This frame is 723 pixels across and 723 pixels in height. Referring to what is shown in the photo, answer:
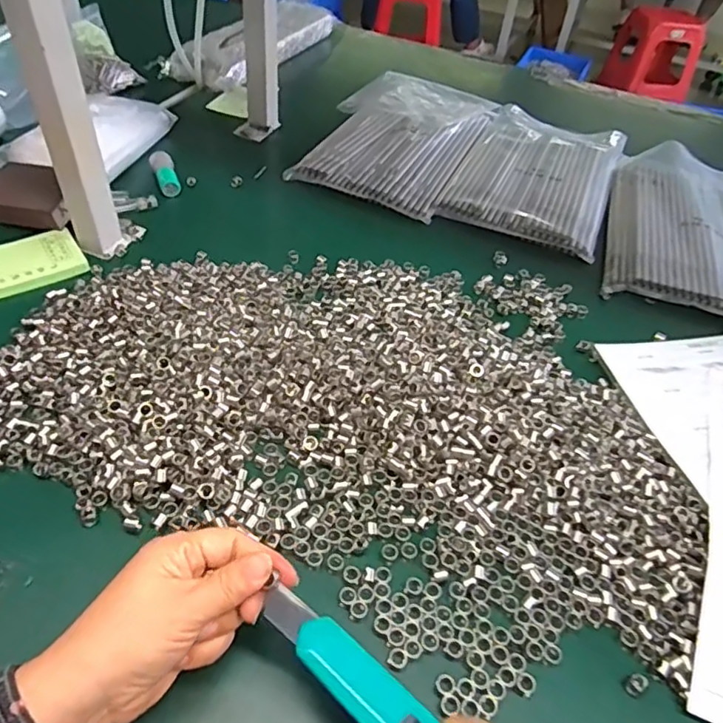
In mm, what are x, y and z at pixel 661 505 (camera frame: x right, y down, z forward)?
(209, 100, 407)

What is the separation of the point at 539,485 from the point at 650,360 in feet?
0.622

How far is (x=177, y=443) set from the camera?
410 mm

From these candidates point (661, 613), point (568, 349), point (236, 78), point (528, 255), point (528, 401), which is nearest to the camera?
point (661, 613)

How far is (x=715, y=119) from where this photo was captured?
1.019 m

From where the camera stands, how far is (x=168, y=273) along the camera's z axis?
537 millimetres

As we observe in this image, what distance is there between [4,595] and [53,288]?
0.934 feet

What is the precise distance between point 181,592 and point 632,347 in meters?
0.433

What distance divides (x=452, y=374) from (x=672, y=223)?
401 millimetres

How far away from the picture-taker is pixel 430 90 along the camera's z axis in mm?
878

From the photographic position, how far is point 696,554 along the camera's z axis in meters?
0.386

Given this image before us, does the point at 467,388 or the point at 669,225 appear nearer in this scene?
the point at 467,388

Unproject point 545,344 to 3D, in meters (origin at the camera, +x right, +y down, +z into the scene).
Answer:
(0.169, -0.016, 0.534)

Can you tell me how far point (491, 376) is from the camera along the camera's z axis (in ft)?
1.543

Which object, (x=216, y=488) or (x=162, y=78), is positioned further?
(x=162, y=78)

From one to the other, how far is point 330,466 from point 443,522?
0.287ft

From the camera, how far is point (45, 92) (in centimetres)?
46.8

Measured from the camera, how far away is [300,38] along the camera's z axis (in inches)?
39.50

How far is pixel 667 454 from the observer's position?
0.441 meters

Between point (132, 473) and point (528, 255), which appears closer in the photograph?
point (132, 473)

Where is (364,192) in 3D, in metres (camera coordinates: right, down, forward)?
(0.004, -0.200, 0.691)

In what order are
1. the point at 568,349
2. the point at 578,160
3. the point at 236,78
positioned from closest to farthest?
the point at 568,349
the point at 578,160
the point at 236,78

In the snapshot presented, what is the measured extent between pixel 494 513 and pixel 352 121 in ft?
1.977
